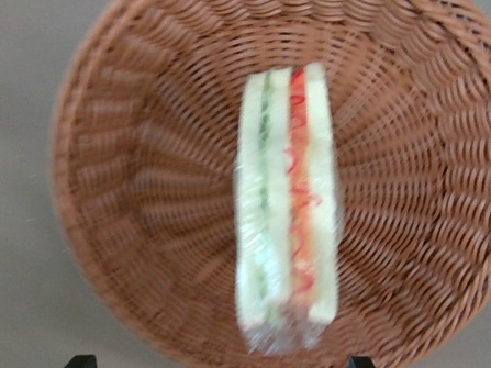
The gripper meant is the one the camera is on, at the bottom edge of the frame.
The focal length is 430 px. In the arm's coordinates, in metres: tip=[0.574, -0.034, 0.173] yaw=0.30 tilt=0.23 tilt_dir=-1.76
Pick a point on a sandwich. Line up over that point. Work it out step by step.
Sandwich: pixel (286, 209)
Where the gripper would land: (242, 297)
Error right in the picture ≈ 0.019 m
Error up in the picture ≈ 0.037 m
Picture right, in the arm's axes = (cos(yaw), sin(yaw)) = (cos(0.30), sin(0.30)) = (0.955, 0.296)
Picture up, in the arm's axes = (-sin(yaw), cos(yaw)) = (-0.296, 0.955)
Move = error right * picture right + error up * picture up = 0.019 * (0.955, 0.296) + 0.037 * (-0.296, 0.955) = (0.007, 0.041) m
Target = tip + move = (0.574, -0.034) + (0.007, 0.041) = (0.581, 0.007) m
Distance to move = sqrt(0.007^2 + 0.041^2) = 0.042 m
Lined up before moving (within 0.02 m)? 0.042 >= 0.02, so no
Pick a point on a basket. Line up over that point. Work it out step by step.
Basket: pixel (146, 176)
Where the gripper would land: (242, 297)
Error right in the picture ≈ -0.085 m
Error up in the picture ≈ 0.030 m
Picture right, in the arm's axes = (cos(yaw), sin(yaw)) = (cos(0.30), sin(0.30)) = (0.955, 0.296)
Picture up, in the arm's axes = (-sin(yaw), cos(yaw)) = (-0.296, 0.955)
Move = error right * picture right + error up * picture up = -0.085 * (0.955, 0.296) + 0.030 * (-0.296, 0.955) = (-0.090, 0.003) m
Target = tip + move = (0.574, -0.034) + (-0.090, 0.003) = (0.484, -0.031) m
Distance to move = sqrt((-0.090)^2 + 0.003^2) = 0.090 m
Lined up before moving (within 0.02 m)? 0.090 >= 0.02, so no
